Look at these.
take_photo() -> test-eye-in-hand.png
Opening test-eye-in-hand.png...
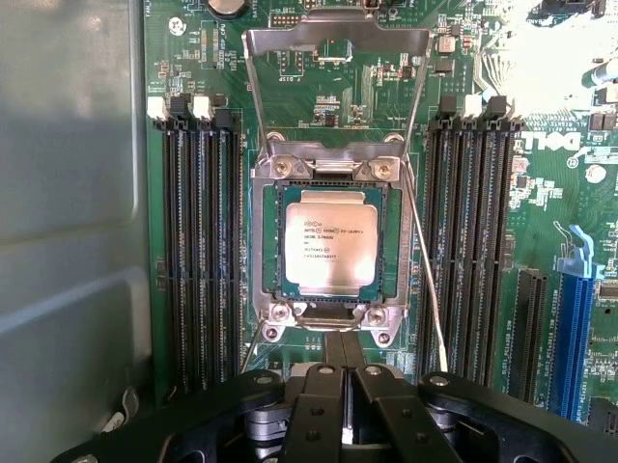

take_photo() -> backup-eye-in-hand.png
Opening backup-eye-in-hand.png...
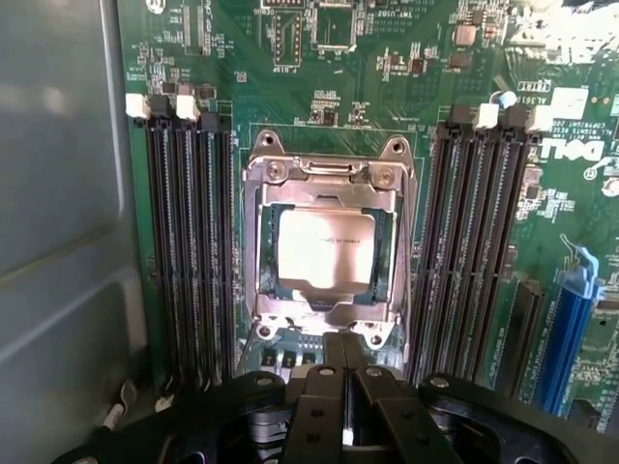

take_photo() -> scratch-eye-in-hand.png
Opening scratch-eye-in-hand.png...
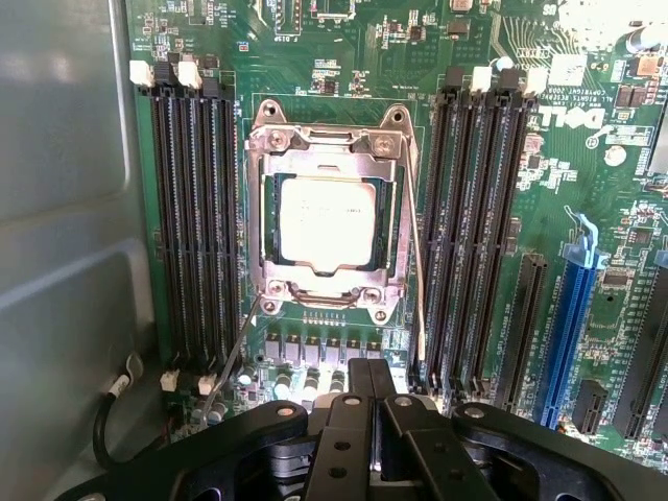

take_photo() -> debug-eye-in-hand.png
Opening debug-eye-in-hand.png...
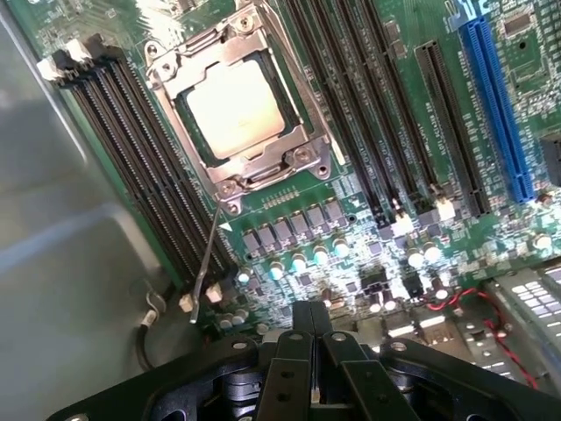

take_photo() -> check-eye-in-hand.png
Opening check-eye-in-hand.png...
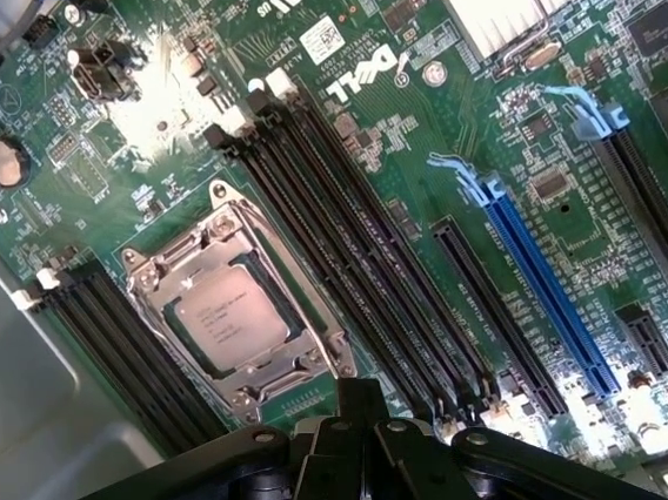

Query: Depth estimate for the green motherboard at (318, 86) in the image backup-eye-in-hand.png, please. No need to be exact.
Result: 16 centimeters
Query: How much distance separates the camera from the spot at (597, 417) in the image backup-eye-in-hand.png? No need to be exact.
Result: 19 centimeters
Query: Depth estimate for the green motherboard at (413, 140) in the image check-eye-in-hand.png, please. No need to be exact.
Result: 17 centimeters
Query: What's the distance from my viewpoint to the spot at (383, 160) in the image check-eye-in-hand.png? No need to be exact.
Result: 17 centimeters
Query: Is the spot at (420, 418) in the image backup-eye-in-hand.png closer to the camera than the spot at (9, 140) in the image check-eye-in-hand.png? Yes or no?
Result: Yes
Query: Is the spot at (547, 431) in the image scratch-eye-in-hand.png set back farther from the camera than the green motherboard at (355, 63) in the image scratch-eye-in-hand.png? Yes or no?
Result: No
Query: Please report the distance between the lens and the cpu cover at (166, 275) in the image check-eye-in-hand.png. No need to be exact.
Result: 20 centimeters
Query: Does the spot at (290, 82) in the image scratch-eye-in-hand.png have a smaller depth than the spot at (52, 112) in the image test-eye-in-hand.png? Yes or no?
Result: No
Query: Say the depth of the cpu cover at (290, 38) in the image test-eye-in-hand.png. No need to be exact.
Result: 12 centimeters
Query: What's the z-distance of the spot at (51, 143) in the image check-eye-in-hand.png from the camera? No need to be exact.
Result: 20 centimeters
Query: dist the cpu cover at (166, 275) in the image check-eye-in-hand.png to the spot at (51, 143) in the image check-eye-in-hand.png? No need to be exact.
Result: 8 centimeters
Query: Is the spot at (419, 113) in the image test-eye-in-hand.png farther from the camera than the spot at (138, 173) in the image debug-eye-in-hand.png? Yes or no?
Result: No
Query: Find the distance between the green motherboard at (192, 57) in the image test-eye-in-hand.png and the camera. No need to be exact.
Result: 18 centimeters
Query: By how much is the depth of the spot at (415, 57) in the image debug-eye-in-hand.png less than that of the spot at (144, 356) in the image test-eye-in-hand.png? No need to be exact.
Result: 3 centimeters
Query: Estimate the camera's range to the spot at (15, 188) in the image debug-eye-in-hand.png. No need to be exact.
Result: 15 centimeters
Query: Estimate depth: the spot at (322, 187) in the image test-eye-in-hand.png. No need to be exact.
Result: 17 centimeters
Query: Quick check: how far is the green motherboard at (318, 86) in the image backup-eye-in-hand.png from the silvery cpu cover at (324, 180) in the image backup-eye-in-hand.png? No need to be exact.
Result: 4 centimeters
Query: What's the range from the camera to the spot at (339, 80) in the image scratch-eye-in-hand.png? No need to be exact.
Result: 17 centimeters
